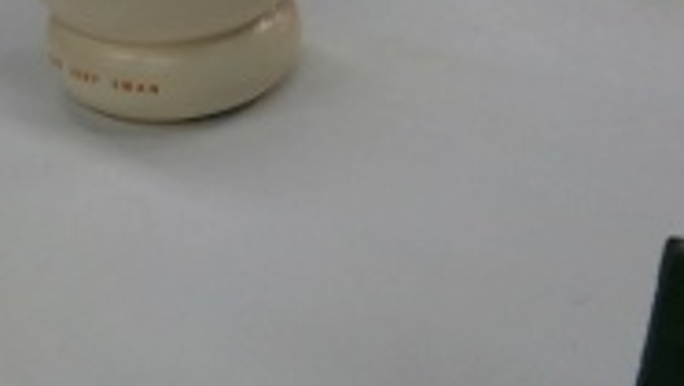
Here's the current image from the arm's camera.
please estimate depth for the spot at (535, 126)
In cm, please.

30.6 cm from the camera.

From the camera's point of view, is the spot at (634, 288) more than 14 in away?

Nope.

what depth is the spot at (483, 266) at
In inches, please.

Somewhere near 9.6 in.

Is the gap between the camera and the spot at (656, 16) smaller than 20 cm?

Nope.

